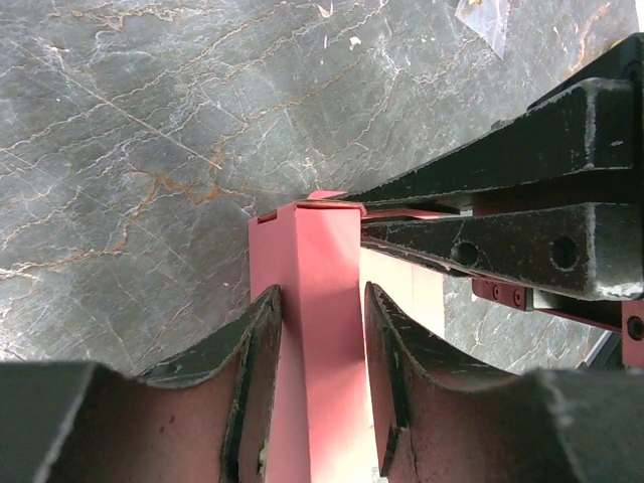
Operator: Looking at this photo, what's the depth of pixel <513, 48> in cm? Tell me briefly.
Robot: From the lens, pixel <513, 48> is about 34.4 cm away.
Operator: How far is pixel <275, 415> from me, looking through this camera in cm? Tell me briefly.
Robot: Pixel <275, 415> lies at roughly 15.9 cm from the camera.
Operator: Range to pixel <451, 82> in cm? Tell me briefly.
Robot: Pixel <451, 82> lies at roughly 29.5 cm from the camera.
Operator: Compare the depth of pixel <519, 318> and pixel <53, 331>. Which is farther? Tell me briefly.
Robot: Between pixel <519, 318> and pixel <53, 331>, the object deeper in the scene is pixel <519, 318>.
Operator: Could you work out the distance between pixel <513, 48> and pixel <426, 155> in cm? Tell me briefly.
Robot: Pixel <513, 48> and pixel <426, 155> sit about 15.9 cm from each other.
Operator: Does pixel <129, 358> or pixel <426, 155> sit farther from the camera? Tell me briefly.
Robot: Between pixel <129, 358> and pixel <426, 155>, the one lying at greater depth is pixel <426, 155>.
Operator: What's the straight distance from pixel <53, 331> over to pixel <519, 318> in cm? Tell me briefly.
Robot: Measured in 3D, the distance from pixel <53, 331> to pixel <519, 318> is 33.4 cm.
